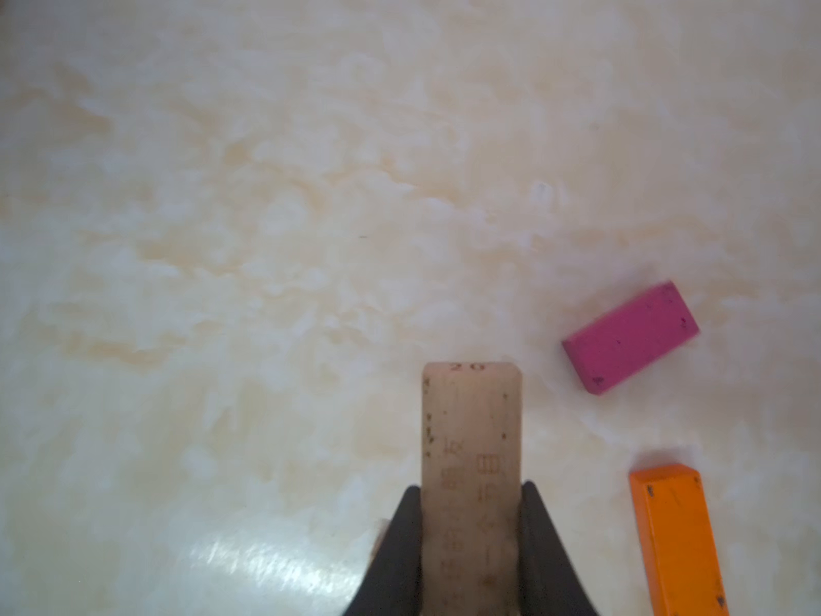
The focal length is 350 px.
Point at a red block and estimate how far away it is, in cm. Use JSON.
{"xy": [650, 324], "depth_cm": 17.1}
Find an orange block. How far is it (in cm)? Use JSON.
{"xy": [667, 491], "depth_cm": 16.3}
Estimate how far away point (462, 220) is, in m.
0.189
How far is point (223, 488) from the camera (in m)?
0.170
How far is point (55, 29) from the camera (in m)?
0.192
